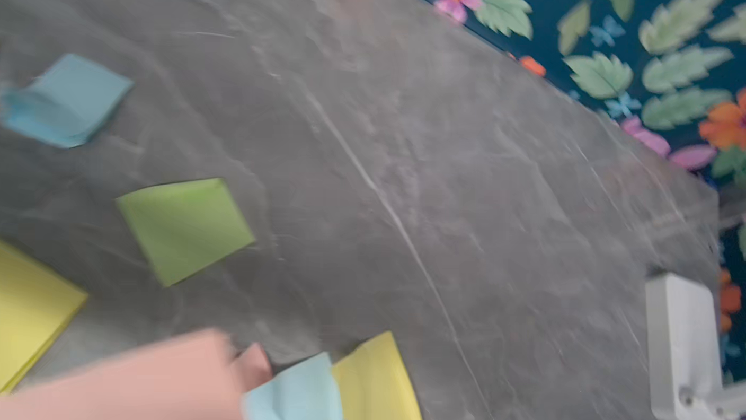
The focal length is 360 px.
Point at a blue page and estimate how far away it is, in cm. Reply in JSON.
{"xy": [63, 106], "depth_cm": 27.0}
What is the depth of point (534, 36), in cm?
42.6
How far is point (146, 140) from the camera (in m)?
0.289
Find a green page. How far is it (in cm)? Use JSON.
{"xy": [187, 224], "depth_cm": 28.1}
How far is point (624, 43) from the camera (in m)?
0.400
